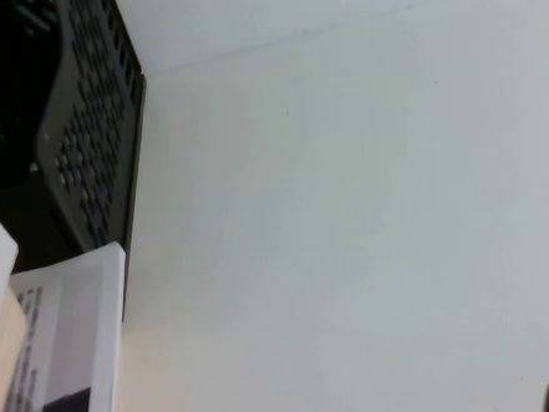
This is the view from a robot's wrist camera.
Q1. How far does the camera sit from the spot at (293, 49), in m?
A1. 0.551 m, roughly.

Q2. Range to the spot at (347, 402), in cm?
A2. I'd say 30.4 cm.

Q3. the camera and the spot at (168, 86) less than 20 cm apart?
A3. no

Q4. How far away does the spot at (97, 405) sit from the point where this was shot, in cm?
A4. Somewhere near 27.4 cm.

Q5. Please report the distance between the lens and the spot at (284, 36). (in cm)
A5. That's 56.6 cm.

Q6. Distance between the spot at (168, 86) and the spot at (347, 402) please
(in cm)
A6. About 31.4 cm.

